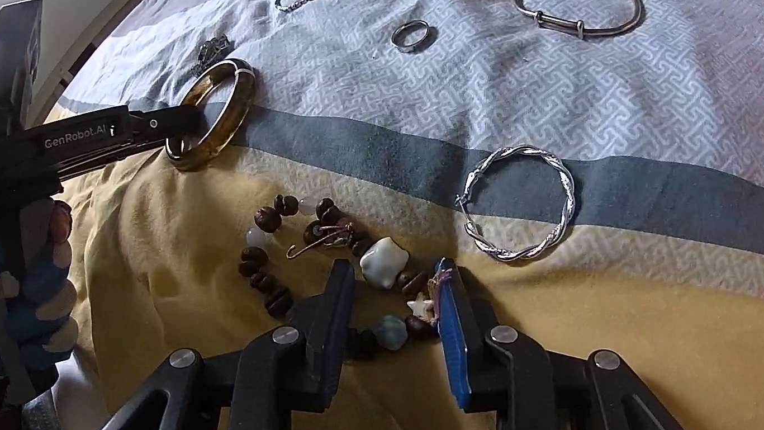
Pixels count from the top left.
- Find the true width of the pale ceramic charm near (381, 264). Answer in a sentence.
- The estimated width of the pale ceramic charm near (381, 264) is 1.5 centimetres.
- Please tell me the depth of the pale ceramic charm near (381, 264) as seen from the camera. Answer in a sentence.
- In camera coordinates, the pale ceramic charm near (381, 264) has a depth of 10.7 centimetres.
